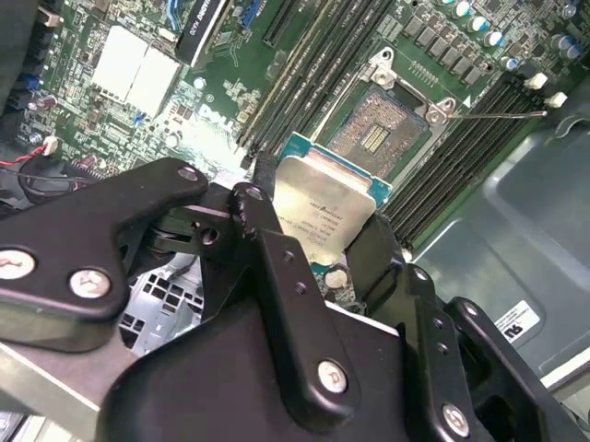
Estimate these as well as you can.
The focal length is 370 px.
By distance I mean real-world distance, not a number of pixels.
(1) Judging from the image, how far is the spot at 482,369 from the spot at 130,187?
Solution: About 10.8 cm
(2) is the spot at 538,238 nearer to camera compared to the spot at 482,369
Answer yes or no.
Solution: No
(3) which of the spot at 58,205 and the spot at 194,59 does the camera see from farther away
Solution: The spot at 194,59
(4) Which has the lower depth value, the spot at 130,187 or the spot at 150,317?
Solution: The spot at 130,187
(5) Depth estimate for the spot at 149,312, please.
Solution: About 29.4 cm
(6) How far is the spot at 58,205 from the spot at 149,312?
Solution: About 24.6 cm
